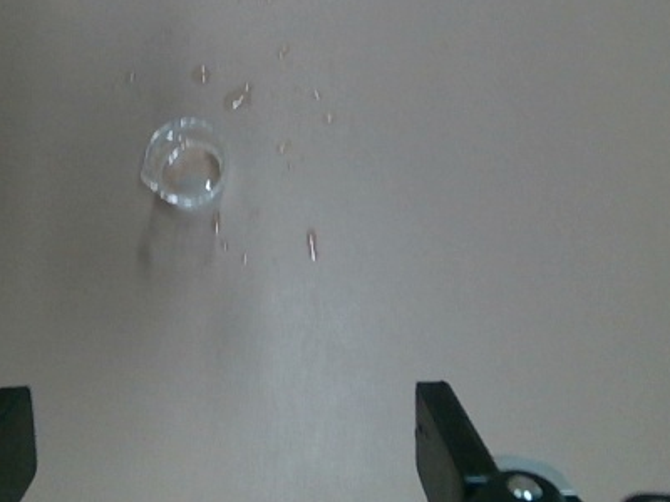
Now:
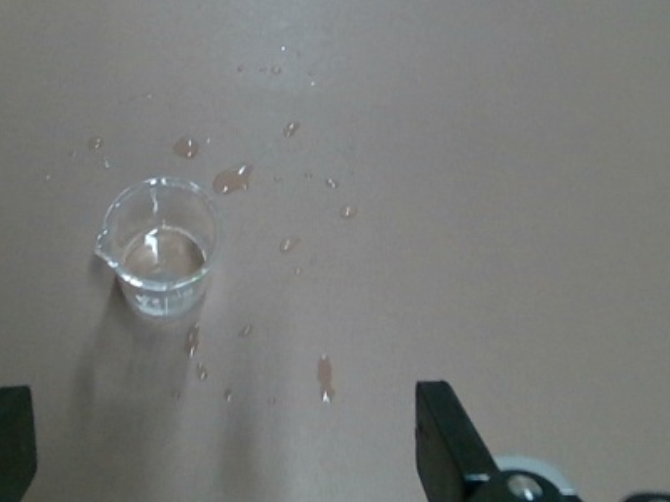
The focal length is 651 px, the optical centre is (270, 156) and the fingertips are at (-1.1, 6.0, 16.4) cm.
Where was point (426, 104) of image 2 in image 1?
[397, 20]
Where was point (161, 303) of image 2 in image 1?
[191, 199]
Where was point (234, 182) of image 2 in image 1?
[240, 99]
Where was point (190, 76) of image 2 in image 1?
[199, 10]
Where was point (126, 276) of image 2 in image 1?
[164, 194]
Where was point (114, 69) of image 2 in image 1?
[137, 11]
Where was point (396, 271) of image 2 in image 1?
[366, 163]
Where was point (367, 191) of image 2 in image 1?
[345, 100]
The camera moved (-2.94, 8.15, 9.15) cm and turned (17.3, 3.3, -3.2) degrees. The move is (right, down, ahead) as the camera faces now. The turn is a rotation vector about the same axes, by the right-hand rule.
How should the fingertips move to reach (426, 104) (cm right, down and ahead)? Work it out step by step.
Match in image 1: (397, 20)
Lens distortion: small
Corrected for the turn = (397, 20) rotated by (-17.3, -3.3, 3.2) degrees = (358, 225)
Parallax in y = 225 - 104 = 121 px
Pixels from centre = 225 - 156 = 69 px
Depth = (focal length * move down - pixels from centre * move ahead) / parallax = (651 * 8.15 - 69 * 9.15) / 121 = (5305.65 - 631.35) / 121 = 4674.3 / 121 = 38.6 cm
Right of the camera = (x - centre x) * depth / focal length = (426 - 270) * 38.6 / 651 = 9.2 cm
Down from the camera = (y - centre y) * depth / focal length = (104 - 156) * 38.6 / 651 = -3.1 cm
From the fingertips = (right, down, depth) - fingertips = (9.2, -3.1, 38.6) - (-1.1, 6.0, 16.4) = (10.3, -9.1, 22.2) cm
Between the fingers? no
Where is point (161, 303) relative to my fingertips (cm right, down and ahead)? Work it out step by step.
Match in image 1: (191, 199)
Lens distortion: small
Corrected for the turn = (191, 199) rotated by (-17.3, -3.3, 3.2) degrees = (137, 402)
Parallax in y = 402 - 303 = 99 px
Pixels from centre = 402 - 156 = 246 px
Depth = (focal length * move down - pixels from centre * move ahead) / parallax = (651 * 8.15 - 246 * 9.15) / 99 = (5305.65 - 2250.9) / 99 = 3054.75 / 99 = 30.9 cm
Right of the camera = (x - centre x) * depth / focal length = (161 - 270) * 30.9 / 651 = -5.2 cm
Down from the camera = (y - centre y) * depth / focal length = (303 - 156) * 30.9 / 651 = 7.0 cm
From the fingertips = (right, down, depth) - fingertips = (-5.2, 7.0, 30.9) - (-1.1, 6.0, 16.4) = (-4.1, 1.0, 14.5) cm
Between the fingers? no
